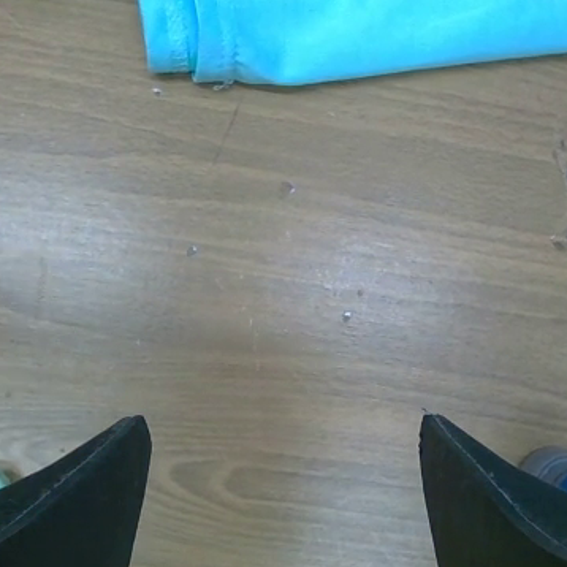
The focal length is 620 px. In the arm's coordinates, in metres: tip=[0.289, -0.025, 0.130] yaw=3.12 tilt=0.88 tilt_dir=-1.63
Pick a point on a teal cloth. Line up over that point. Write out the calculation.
Teal cloth: pixel (262, 24)
Spot straight below the gripper: (280, 396)
Error right in the picture ≈ -0.005 m
Error up in the picture ≈ 0.148 m
Picture right, in the arm's axes = (cos(yaw), sin(yaw)) = (cos(3.12), sin(3.12)) = (-1.000, 0.022)
Picture up, in the arm's axes = (-sin(yaw), cos(yaw)) = (-0.022, -1.000)
Move = error right × picture right + error up × picture up = -0.005 × (-1.000, 0.022) + 0.148 × (-0.022, -1.000) = (0.002, -0.148) m
Target = tip + move = (0.289, -0.025) + (0.002, -0.148) = (0.291, -0.173) m
Length of the move = √(0.002² + (-0.148)²) = 0.148 m
Lined up before the move (within 0.02 m)? 0.148 ≥ 0.02, so no
